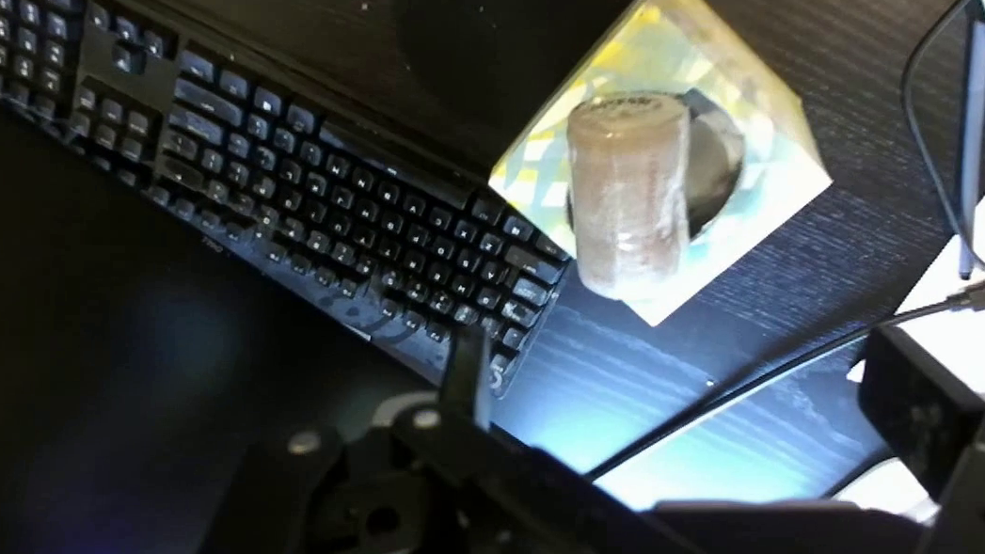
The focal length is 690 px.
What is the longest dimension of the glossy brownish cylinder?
My estimate is 0.093 m.
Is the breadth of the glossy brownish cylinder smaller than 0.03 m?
No.
